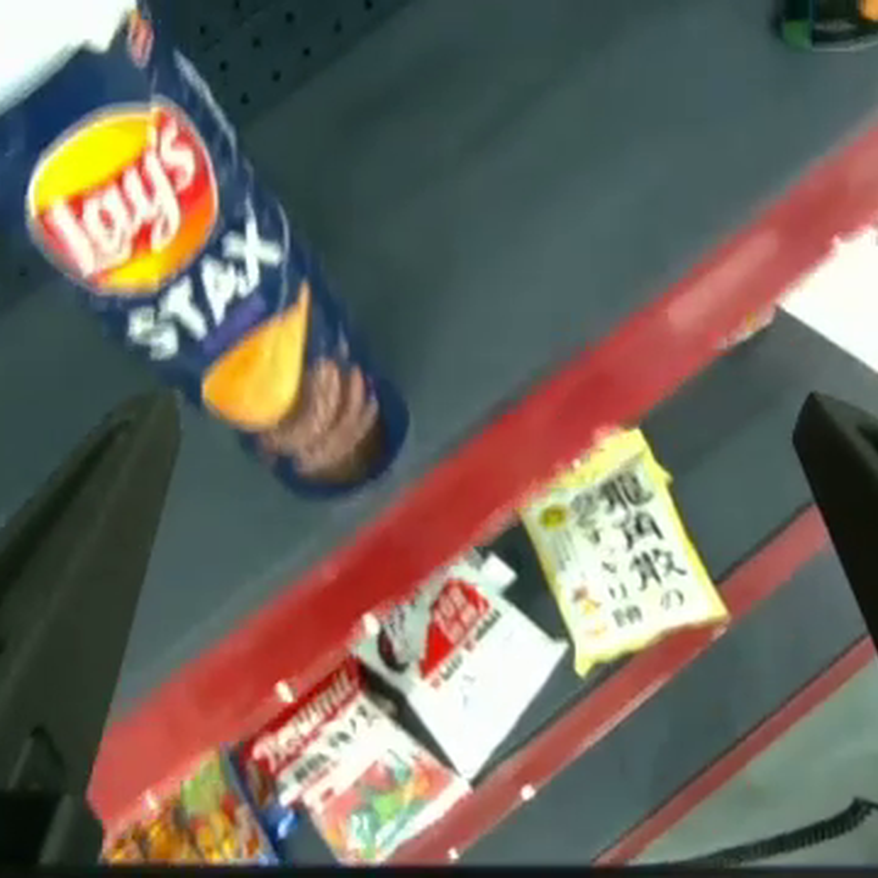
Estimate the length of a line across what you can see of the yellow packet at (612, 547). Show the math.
Physical size ~ 12.7 cm
Endpoints: (545, 574), (681, 521)
Size in the image = sqrt((681 - 545)**2 + (574 - 521)**2) = 146 px
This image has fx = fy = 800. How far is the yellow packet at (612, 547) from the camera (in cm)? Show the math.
Depth = focal length * physical size / size in the image = 800 * 12.7 / 146 = 69.6 cm
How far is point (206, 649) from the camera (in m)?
0.324
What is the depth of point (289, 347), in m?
0.259
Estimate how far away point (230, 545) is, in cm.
34.3
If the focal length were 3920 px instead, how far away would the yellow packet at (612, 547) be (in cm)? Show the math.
Depth = focal length * physical size / size in the image = 3920 * 12.7 / 146 = 341.0 cm
